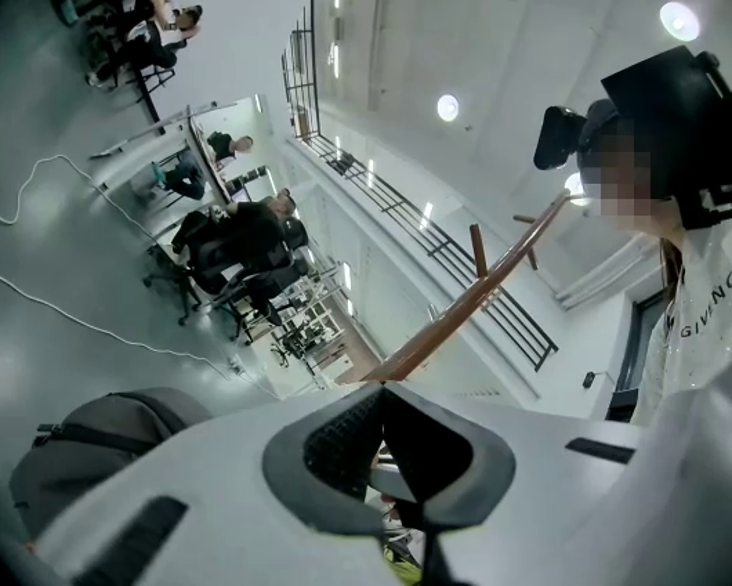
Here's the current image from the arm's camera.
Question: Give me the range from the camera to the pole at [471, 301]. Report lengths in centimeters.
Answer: About 28.9 cm.

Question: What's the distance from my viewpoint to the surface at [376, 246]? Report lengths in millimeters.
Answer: About 3876 mm.

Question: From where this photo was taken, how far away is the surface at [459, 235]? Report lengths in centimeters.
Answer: About 404.6 cm.

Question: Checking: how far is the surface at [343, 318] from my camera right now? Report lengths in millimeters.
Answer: About 7530 mm.

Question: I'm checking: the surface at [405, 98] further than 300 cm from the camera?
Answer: Yep.

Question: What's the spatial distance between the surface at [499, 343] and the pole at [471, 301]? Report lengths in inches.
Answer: About 127.1 in.

